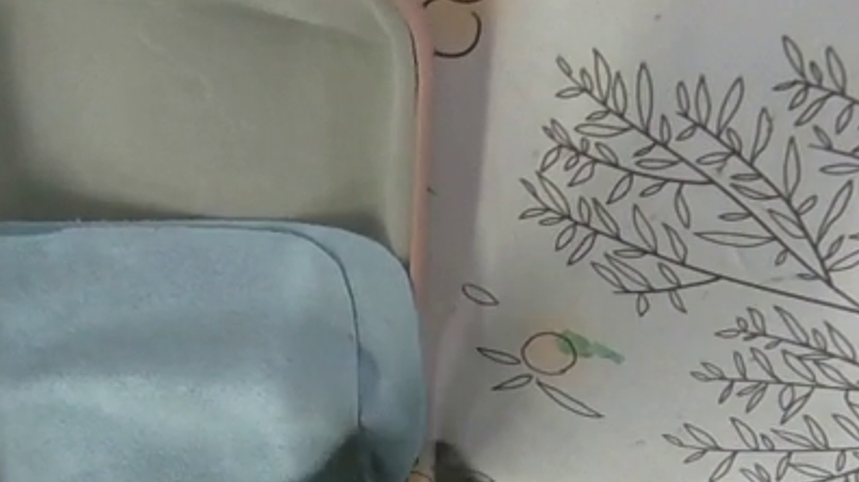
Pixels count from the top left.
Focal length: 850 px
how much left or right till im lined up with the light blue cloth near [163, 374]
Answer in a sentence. Compared with the fingertips, the light blue cloth sits off to the side by 3.5 cm to the left.
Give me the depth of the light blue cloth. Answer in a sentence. The light blue cloth is at a depth of 13.0 cm.
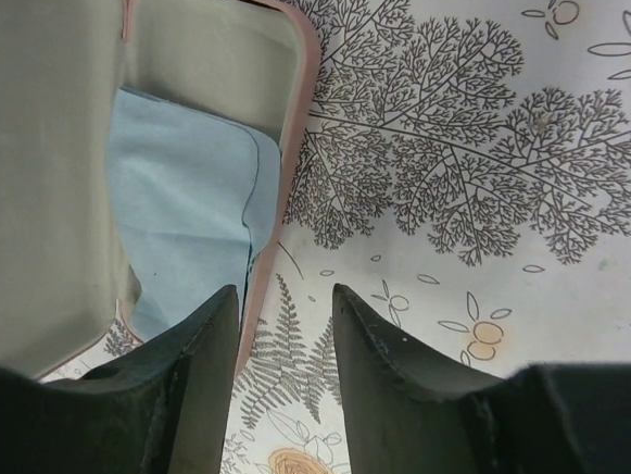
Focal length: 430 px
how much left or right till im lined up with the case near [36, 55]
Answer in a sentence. Compared with the fingertips, the case sits off to the side by 7.9 cm to the left.
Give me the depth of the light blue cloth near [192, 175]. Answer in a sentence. The light blue cloth is at a depth of 16.0 cm.
